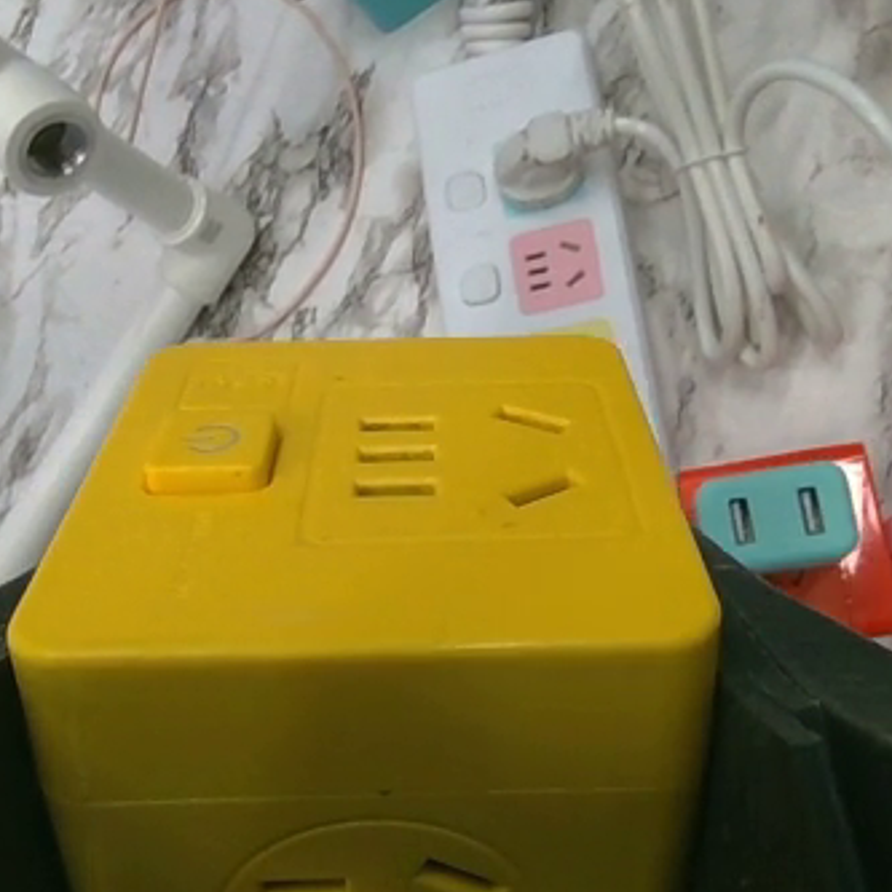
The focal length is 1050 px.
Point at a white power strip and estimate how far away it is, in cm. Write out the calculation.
Position in the image: (547, 271)
Edge pixels: (436, 278), (626, 241)
Apparent size = √((626 - 436)² + (278 - 241)²) = 194 px
Real size ≈ 7.7 cm
Distance = focal length × real size / apparent size = 1050 × 7.7 / 194 = 41.7 cm
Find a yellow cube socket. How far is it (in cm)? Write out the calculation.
Position in the image: (365, 628)
Edge pixels: (20, 680), (711, 680)
Apparent size = 711 - 20 = 691 px
Real size ≈ 5.6 cm
Distance = focal length × real size / apparent size = 1050 × 5.6 / 691 = 8.5 cm
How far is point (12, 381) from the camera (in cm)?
56.8
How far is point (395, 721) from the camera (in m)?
0.085
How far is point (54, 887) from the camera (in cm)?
9.8
